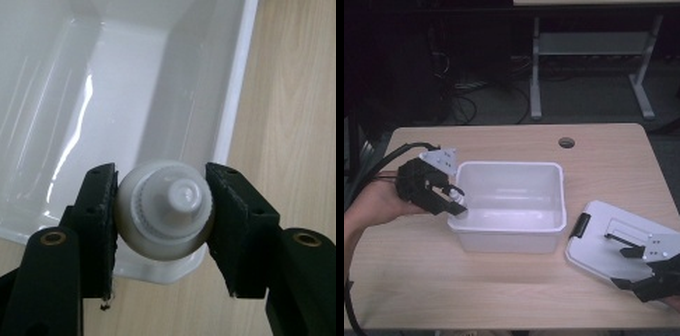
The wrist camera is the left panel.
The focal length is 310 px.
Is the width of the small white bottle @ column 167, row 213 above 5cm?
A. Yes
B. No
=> B.
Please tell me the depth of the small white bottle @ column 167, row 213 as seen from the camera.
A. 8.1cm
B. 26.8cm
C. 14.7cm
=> A.
